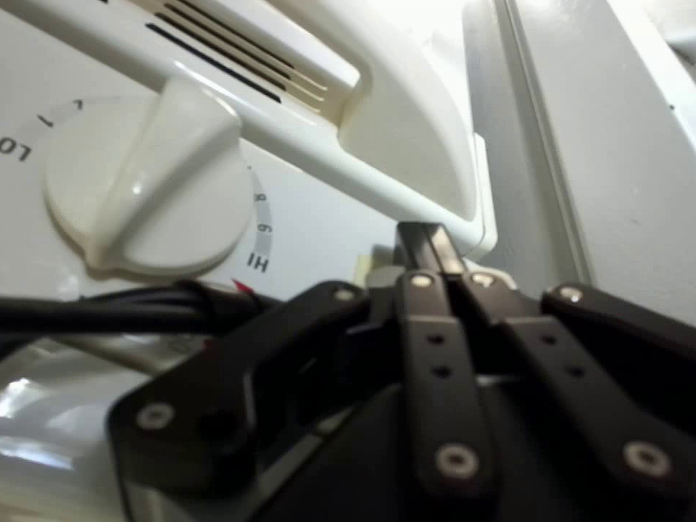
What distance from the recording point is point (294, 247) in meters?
0.162

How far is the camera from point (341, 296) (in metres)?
0.117

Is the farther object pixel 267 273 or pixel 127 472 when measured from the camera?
pixel 267 273

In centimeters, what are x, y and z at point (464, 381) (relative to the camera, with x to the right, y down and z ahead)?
(1.8, 1.9, 8.3)

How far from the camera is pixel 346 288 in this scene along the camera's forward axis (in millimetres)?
122

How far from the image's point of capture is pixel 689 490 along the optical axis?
0.215 feet

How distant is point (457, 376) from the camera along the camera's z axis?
8.4 cm

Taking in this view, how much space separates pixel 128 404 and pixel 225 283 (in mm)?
62

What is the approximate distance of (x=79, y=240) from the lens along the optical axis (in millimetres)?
124

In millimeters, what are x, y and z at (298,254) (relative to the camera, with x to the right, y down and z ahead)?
(-15, -2, 161)

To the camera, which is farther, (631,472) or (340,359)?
(340,359)

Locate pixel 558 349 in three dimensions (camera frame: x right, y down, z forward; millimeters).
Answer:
(36, 15, 92)

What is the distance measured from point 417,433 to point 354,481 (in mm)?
11

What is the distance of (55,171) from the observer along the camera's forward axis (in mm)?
127

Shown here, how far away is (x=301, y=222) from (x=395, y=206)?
1.78 inches

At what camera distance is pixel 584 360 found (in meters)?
0.089

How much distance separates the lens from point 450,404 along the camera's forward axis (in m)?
0.078

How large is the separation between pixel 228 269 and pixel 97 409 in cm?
4.8

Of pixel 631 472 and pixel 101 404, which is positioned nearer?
pixel 631 472

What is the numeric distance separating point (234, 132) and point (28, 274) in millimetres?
64

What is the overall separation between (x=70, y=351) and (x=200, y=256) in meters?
0.037

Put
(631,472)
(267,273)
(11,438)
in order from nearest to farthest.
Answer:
(631,472), (11,438), (267,273)

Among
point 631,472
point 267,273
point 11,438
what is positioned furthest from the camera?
point 267,273
